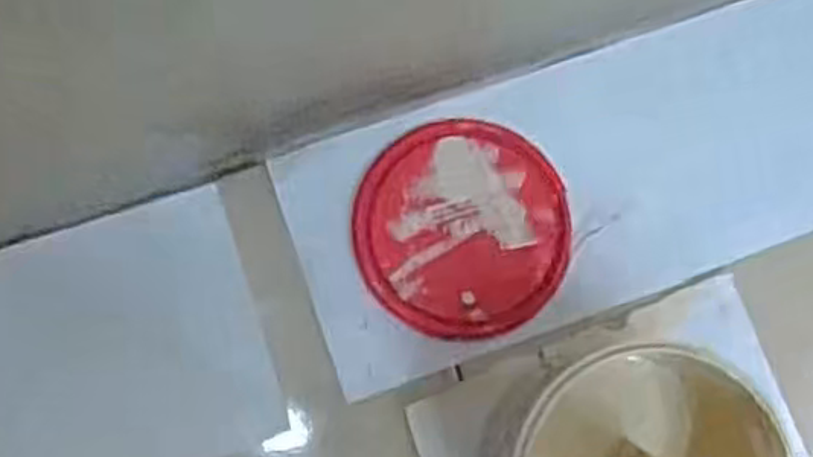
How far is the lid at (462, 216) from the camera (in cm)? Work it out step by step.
Opposite edges: (350, 231), (573, 231)
Physical span ~ 18.2 cm
Span in pixels = 573 - 350 = 223 px
Focal length ~ 990 px
Depth = focal length * physical span / span in pixels = 990 * 18.2 / 223 = 80.8 cm
